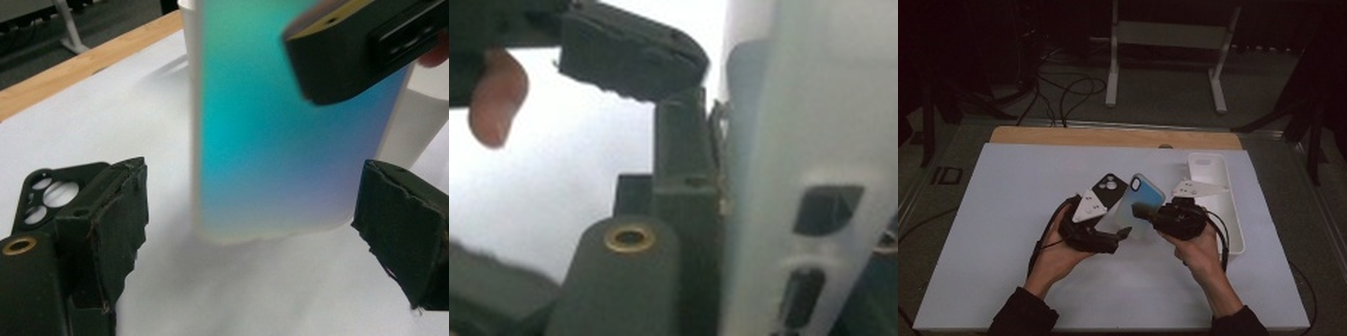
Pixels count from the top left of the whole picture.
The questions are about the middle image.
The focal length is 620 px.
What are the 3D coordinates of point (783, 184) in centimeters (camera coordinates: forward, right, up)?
(5.7, 1.0, -0.1)

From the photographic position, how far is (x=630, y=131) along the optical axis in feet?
1.201

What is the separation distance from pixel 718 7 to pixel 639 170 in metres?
0.153

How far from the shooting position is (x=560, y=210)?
33.9 cm

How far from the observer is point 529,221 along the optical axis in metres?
0.340

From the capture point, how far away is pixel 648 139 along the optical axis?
0.357 metres

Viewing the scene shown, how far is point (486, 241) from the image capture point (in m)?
0.338

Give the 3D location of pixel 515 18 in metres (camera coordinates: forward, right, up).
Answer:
(0.159, -0.042, 0.040)

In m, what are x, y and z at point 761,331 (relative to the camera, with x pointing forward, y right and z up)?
(0.074, 0.010, -0.019)

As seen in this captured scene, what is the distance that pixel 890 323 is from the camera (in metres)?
0.064

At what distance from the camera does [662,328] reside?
0.194 feet

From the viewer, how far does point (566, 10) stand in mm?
160

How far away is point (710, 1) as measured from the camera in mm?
436
